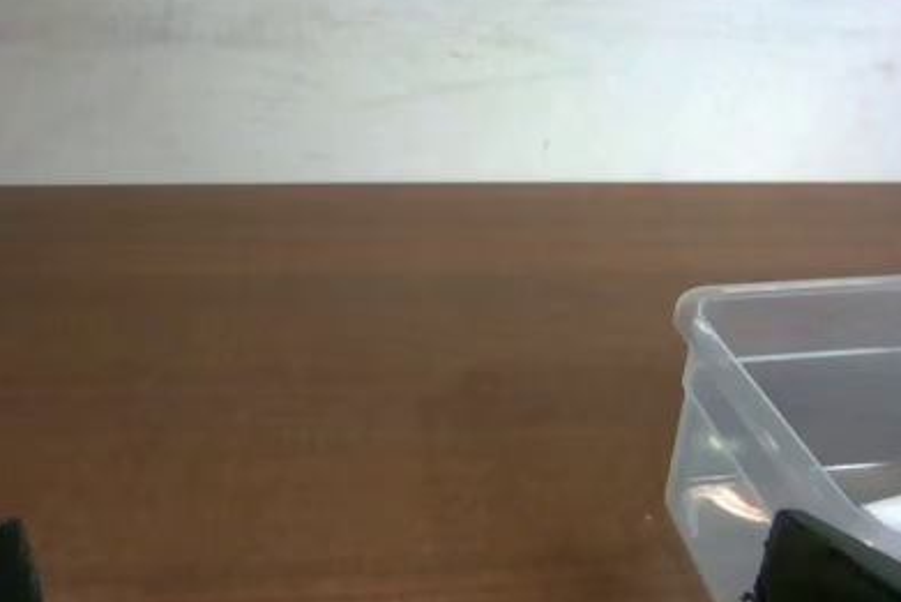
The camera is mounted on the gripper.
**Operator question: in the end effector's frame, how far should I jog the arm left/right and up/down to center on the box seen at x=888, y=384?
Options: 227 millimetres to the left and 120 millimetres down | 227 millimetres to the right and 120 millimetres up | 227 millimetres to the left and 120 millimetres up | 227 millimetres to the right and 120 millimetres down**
227 millimetres to the right and 120 millimetres down

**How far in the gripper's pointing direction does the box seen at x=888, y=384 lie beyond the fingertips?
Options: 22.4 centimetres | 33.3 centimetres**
22.4 centimetres

